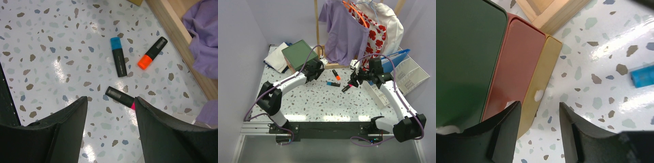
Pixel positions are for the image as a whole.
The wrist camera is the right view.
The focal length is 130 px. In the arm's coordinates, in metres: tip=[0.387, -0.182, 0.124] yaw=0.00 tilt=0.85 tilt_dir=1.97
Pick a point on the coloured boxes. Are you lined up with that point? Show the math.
Coloured boxes: pixel (517, 64)
Spot straight below the gripper: (565, 91)
Offset right in the picture ~ -0.014 m
Offset up in the picture ~ 0.043 m
Picture right, in the arm's axes = (cos(yaw), sin(yaw)) = (cos(0.00), sin(0.00)) = (1.000, 0.000)
Picture up, in the arm's axes = (-sin(yaw), cos(yaw)) = (0.000, 1.000)
Move = offset right * picture right + offset up * picture up = -0.014 * (1.000, 0.000) + 0.043 * (0.000, 1.000) = (-0.014, 0.043) m
Target = tip + move = (0.387, -0.182) + (-0.014, 0.043) = (0.373, -0.139) m
Distance to move = sqrt((-0.014)**2 + 0.043**2) = 0.045 m
Lined up (within 0.02 m)? 0.045 >= 0.02, so no
